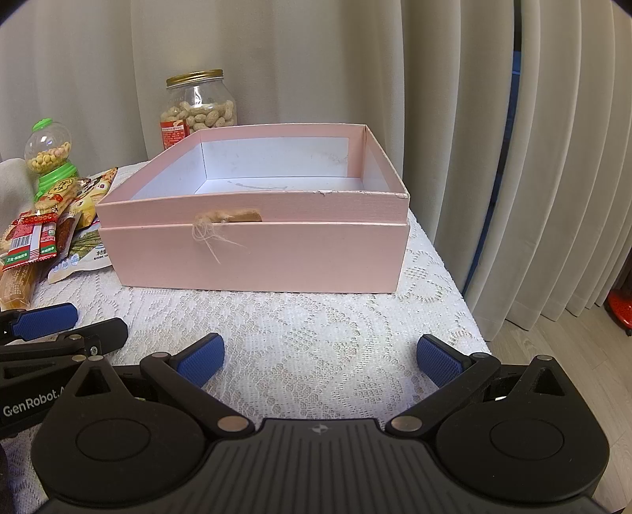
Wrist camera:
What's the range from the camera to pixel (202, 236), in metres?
0.169 metres

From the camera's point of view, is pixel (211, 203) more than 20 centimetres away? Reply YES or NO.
NO

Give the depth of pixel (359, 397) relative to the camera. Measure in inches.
5.6 inches

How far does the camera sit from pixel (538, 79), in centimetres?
34.3 centimetres

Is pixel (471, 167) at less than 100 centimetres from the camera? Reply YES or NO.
YES

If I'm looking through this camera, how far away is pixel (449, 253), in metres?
0.580 metres

